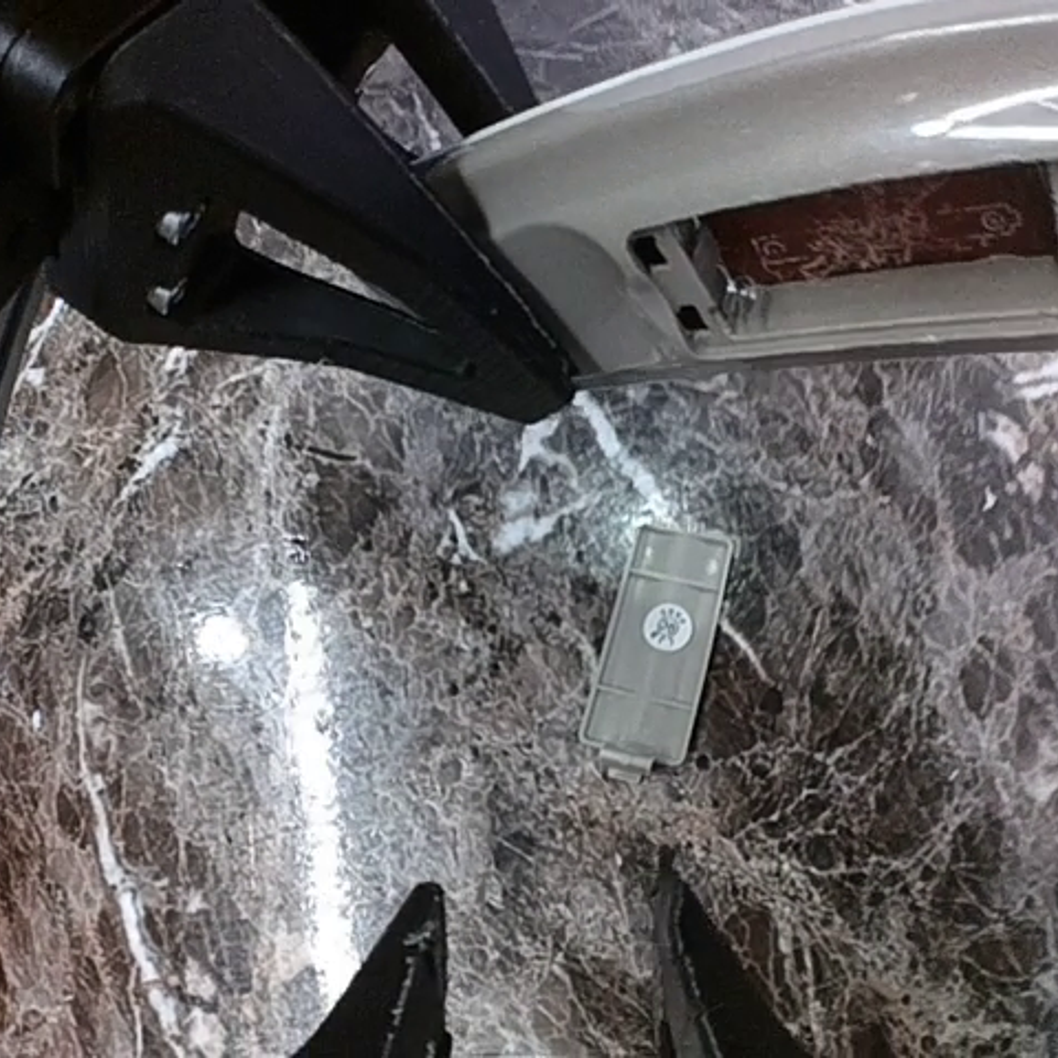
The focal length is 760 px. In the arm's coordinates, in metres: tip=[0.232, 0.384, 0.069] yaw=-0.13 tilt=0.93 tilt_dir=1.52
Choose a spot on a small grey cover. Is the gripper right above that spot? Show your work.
Small grey cover: at (660, 644)
Going straight down, the gripper lands at: (580, 906)
Error right in the image ≈ 0.020 m
Error up in the image ≈ 0.057 m
Image right, in the arm's axes = (cos(yaw), sin(yaw)) = (cos(-0.13), sin(-0.13)) = (0.992, -0.130)
Image up, in the arm's axes = (-sin(yaw), cos(yaw)) = (0.130, 0.992)
Move = error right · image right + error up · image up = 0.020 · (0.992, -0.130) + 0.057 · (0.130, 0.992) = (0.027, 0.054) m
New position = tip + move = (0.232, 0.384) + (0.027, 0.054) = (0.259, 0.438) m
Length of the move = √(0.027² + 0.054²) = 0.060 m
Lined up (within 0.02 m)? 0.060 ≥ 0.02, so no
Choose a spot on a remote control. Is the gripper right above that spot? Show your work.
Remote control: at (898, 133)
Going straight down, the gripper lands at: (580, 906)
Error right in the image ≈ 0.044 m
Error up in the image ≈ 0.067 m
Image right, in the arm's axes = (cos(yaw), sin(yaw)) = (cos(-0.13), sin(-0.13)) = (0.992, -0.130)
Image up, in the arm's axes = (-sin(yaw), cos(yaw)) = (0.130, 0.992)
Move = error right · image right + error up · image up = 0.044 · (0.992, -0.130) + 0.067 · (0.130, 0.992) = (0.052, 0.061) m
New position = tip + move = (0.232, 0.384) + (0.052, 0.061) = (0.284, 0.445) m
Length of the move = √(0.052² + 0.061²) = 0.080 m
Lined up (within 0.02 m)? 0.080 ≥ 0.02, so no
